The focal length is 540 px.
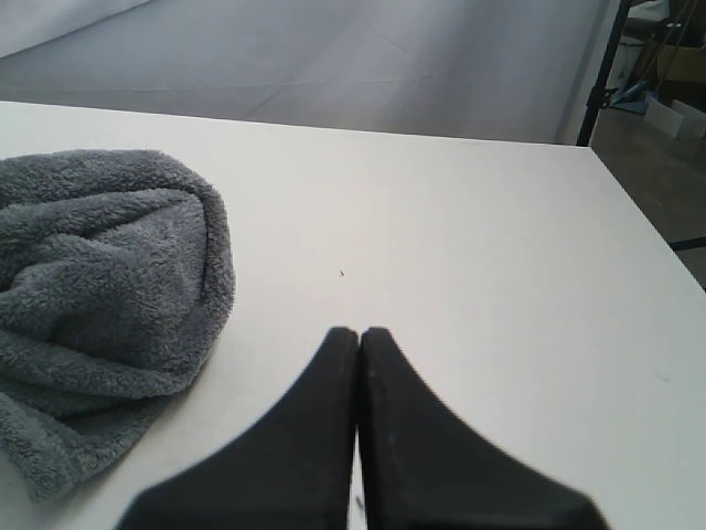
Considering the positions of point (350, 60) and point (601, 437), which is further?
point (350, 60)

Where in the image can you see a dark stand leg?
(605, 69)

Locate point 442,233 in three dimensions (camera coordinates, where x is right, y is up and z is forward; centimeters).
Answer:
(8.2, 0.9, 48.9)

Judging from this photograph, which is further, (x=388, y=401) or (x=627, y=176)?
(x=627, y=176)

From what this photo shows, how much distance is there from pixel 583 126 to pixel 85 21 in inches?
31.77

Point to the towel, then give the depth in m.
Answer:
(99, 287), 0.245 m

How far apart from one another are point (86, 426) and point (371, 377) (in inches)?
8.99

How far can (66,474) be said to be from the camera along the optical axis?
243 millimetres

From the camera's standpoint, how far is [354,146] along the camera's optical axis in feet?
2.08

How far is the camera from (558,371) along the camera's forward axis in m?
0.36

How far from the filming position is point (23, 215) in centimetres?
24.5

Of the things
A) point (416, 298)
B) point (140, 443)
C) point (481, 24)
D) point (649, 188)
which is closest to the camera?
point (140, 443)

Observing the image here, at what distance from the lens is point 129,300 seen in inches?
10.02

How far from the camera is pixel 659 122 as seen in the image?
2.81 metres

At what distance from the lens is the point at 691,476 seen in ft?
0.99

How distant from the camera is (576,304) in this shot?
1.378 ft

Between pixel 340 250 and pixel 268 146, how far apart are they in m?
0.21

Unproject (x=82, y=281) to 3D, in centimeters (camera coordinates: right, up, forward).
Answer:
(-11.9, -1.7, 24.1)

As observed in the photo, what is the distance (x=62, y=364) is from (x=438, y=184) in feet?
1.33
